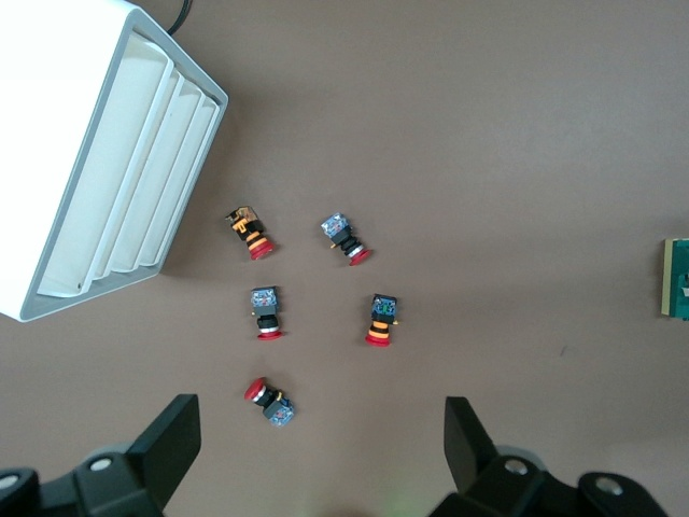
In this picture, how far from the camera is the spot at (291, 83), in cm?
About 61.0cm.

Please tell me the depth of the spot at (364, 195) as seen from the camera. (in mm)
About 634mm.

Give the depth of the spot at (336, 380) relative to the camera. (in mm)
About 670mm.

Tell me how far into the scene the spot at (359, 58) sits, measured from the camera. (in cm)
About 60.8cm.

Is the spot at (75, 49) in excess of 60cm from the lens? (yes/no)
No.

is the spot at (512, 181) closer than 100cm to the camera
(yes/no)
Yes.

